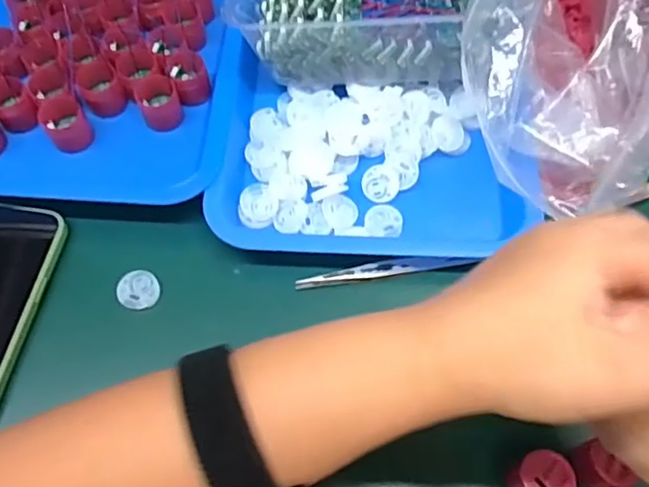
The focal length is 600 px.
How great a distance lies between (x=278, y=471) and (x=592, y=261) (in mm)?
134

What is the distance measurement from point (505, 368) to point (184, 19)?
384 millimetres

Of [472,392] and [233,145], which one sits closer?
[472,392]

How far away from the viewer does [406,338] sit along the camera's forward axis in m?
0.216

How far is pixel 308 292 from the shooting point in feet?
1.321

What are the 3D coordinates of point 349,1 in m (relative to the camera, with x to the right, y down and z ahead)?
(0.019, -0.180, 0.440)

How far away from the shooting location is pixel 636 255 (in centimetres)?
22.5

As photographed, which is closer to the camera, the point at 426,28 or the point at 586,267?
the point at 586,267

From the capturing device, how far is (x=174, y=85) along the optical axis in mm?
445

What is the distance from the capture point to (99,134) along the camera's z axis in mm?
459

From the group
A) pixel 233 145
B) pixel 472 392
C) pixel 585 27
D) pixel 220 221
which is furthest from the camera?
pixel 585 27

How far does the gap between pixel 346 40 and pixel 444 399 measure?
28.8cm

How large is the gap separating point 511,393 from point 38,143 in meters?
0.400

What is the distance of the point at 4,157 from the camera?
44.7 centimetres

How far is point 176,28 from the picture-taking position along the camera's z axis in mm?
465

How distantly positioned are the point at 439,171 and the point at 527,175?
6.6cm

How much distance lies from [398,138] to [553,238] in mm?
219

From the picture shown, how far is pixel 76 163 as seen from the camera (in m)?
0.446

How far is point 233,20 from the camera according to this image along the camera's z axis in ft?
1.496

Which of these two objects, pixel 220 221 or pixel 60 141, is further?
pixel 60 141

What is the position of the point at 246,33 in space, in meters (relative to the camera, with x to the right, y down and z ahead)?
(-0.055, -0.151, 0.426)

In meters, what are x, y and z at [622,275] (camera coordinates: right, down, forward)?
(0.113, 0.012, 0.223)

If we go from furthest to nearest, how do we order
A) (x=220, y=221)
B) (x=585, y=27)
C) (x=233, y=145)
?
(x=585, y=27), (x=233, y=145), (x=220, y=221)
